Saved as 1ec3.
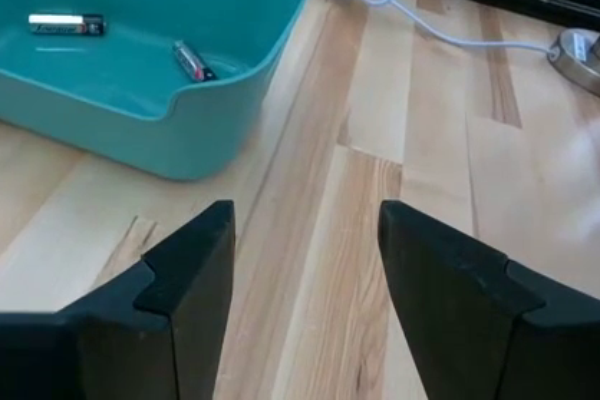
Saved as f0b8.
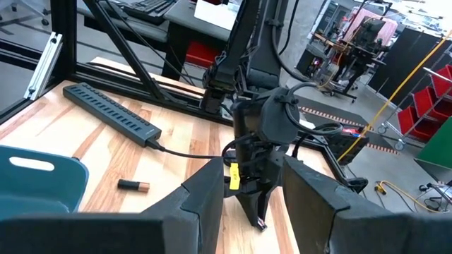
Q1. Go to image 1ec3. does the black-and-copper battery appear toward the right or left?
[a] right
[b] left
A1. [b] left

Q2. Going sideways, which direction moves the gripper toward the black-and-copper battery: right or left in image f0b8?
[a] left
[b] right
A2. [a] left

